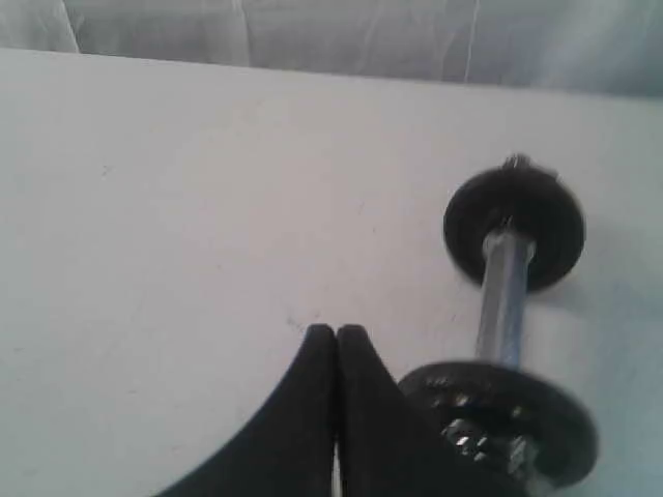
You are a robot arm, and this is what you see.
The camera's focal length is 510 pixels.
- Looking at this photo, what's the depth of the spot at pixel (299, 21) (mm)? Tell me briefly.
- The z-distance from the camera to the spot at pixel (299, 21) is 681mm.
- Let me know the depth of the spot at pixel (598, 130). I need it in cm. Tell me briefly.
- The camera sees the spot at pixel (598, 130) at a depth of 64.1cm.
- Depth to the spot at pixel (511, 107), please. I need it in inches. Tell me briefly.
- The distance between the lens and the spot at pixel (511, 107) is 26.9in.
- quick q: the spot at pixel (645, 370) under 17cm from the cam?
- nope
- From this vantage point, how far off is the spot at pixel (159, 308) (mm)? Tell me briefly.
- From the viewpoint of this photo, the spot at pixel (159, 308) is 326mm away.
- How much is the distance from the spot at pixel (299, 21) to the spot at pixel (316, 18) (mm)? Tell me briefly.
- The Euclidean distance from the spot at pixel (299, 21) to the spot at pixel (316, 18) measures 22mm.
